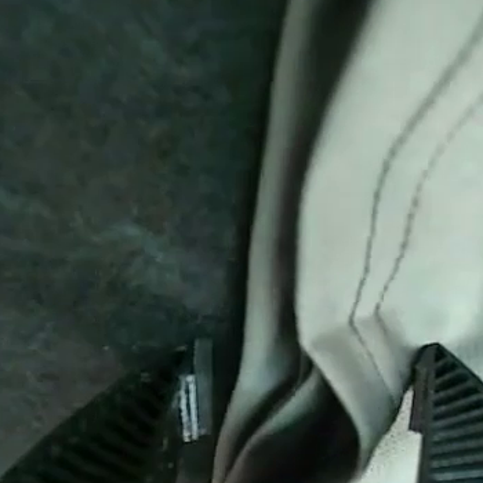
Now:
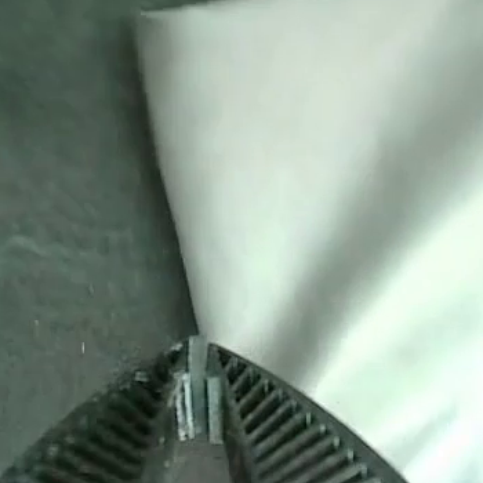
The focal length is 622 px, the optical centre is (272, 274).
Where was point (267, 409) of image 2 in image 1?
on the gripper
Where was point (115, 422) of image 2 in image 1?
on the gripper
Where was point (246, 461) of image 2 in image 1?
on the gripper
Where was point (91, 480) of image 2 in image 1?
on the gripper
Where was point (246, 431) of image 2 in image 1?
on the gripper
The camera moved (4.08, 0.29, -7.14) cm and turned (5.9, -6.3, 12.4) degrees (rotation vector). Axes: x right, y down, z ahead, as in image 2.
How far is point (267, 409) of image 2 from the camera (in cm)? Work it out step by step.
Match in image 1: it moves with the camera, so can't triangulate
Depth by eye ≈ 11.2 cm
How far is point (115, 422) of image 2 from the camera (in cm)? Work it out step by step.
Match in image 1: it moves with the camera, so can't triangulate
Depth by eye ≈ 10.4 cm
